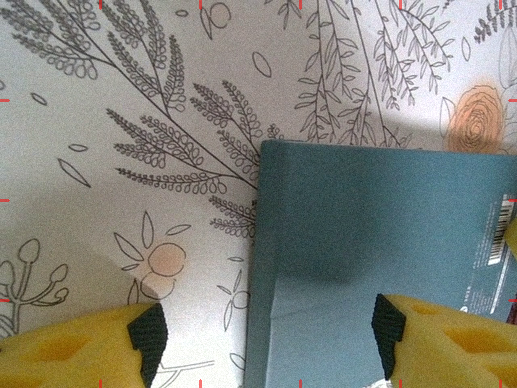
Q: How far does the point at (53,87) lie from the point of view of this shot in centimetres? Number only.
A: 6.9
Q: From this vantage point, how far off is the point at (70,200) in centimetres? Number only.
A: 7.5
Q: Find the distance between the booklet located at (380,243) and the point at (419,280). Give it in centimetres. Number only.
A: 3.0
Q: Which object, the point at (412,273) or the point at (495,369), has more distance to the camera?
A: point at (412,273)
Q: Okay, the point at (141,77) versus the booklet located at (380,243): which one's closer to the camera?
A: point at (141,77)
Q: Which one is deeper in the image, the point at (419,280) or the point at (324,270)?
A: point at (419,280)
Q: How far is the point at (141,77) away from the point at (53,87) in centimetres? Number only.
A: 1.9
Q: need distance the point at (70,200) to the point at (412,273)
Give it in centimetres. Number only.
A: 11.4
